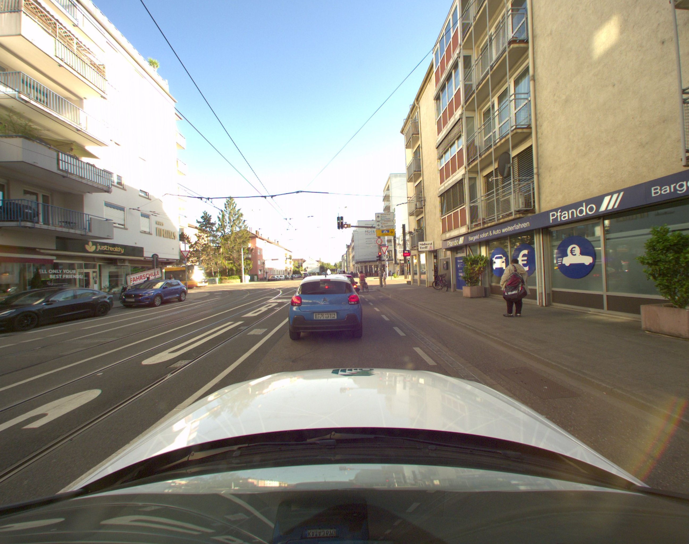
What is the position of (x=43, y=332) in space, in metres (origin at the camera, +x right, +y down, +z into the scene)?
(-10.06, 2.03, 8.48)

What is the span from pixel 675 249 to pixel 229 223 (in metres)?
65.1

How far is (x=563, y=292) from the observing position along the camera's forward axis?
7.64 m

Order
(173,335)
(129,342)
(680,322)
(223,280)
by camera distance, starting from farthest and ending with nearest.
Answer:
1. (223,280)
2. (173,335)
3. (129,342)
4. (680,322)

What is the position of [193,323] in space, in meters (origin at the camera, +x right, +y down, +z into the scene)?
(-5.14, 1.72, 8.50)

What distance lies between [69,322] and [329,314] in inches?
483

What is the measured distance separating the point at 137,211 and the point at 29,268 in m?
7.23

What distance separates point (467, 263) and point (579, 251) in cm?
449

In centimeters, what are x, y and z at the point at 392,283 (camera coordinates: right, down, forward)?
(488, 145, 2930)

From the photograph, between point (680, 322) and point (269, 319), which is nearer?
point (680, 322)

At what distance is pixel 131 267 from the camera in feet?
68.2

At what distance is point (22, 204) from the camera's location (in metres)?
13.1

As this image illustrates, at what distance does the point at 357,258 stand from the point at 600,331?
6948 cm

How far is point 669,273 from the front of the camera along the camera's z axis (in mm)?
4664

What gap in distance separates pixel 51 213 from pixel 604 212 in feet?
80.1

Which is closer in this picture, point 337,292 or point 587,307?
point 337,292

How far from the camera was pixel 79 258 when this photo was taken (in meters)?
15.6

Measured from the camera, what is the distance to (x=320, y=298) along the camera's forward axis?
225 inches

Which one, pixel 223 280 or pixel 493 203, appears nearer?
pixel 493 203

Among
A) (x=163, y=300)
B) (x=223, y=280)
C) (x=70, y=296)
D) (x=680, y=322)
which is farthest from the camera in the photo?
(x=223, y=280)

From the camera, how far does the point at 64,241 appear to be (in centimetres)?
1417

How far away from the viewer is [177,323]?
338 inches

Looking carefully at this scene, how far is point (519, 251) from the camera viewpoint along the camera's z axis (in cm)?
944
